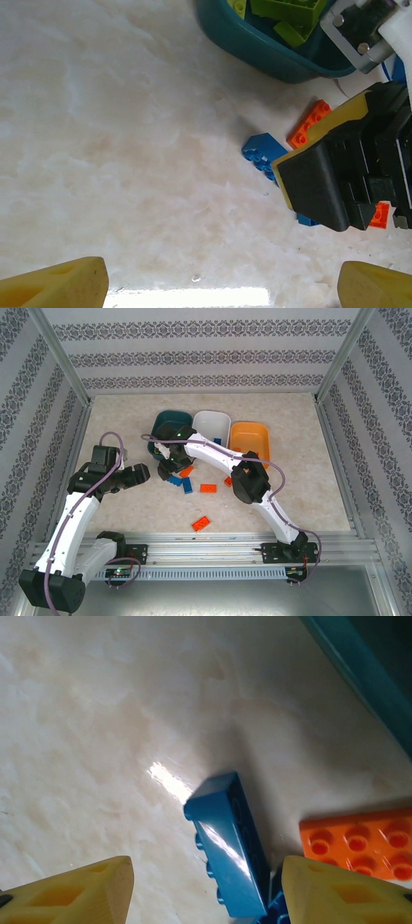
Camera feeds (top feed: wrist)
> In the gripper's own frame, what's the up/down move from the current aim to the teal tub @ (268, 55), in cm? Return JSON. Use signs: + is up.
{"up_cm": 5.7}
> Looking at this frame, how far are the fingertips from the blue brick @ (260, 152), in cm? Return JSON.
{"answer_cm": 17.0}
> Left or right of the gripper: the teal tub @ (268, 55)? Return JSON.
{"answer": "right"}
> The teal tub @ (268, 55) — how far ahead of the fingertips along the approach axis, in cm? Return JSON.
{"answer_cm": 18.6}
